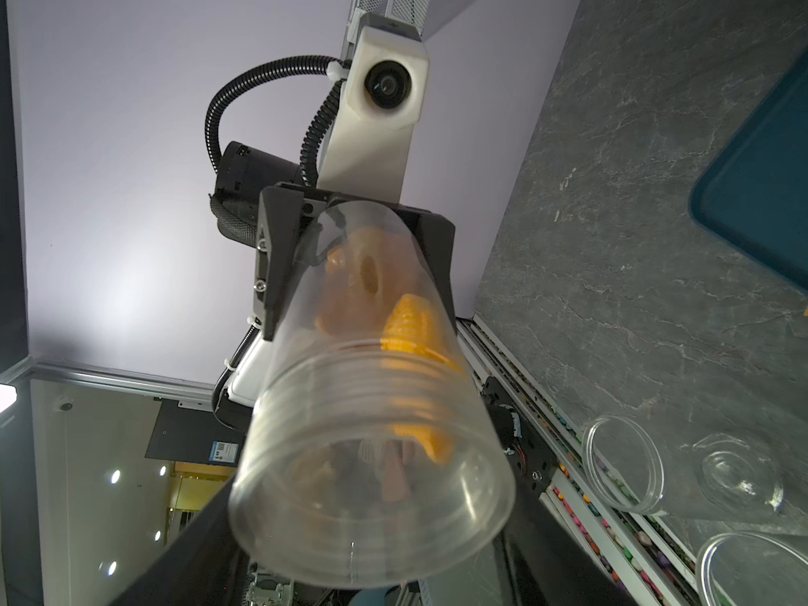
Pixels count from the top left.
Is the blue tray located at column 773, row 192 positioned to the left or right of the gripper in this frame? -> right
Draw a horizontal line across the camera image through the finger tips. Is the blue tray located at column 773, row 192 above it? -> yes
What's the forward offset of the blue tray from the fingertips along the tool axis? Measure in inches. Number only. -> 9
